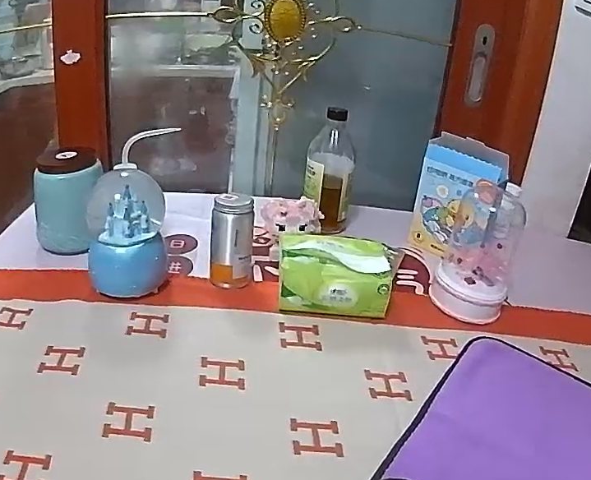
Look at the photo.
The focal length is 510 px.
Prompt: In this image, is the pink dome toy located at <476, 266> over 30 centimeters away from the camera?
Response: yes

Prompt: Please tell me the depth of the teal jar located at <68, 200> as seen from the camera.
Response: 64.6 centimeters

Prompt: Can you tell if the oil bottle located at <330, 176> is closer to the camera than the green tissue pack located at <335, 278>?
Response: no

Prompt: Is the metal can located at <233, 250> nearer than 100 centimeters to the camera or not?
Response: yes

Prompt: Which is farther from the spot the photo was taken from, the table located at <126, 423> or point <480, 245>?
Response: point <480, 245>

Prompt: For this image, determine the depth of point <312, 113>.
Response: 92.1 centimeters

